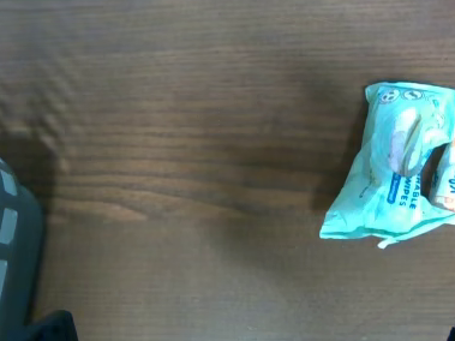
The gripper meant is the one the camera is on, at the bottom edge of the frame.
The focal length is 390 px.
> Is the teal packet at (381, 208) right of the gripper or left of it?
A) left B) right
B
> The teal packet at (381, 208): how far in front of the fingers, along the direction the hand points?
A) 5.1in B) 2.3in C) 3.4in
A
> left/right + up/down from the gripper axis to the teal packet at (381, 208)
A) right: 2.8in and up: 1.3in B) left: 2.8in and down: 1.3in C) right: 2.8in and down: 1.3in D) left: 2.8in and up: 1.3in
C
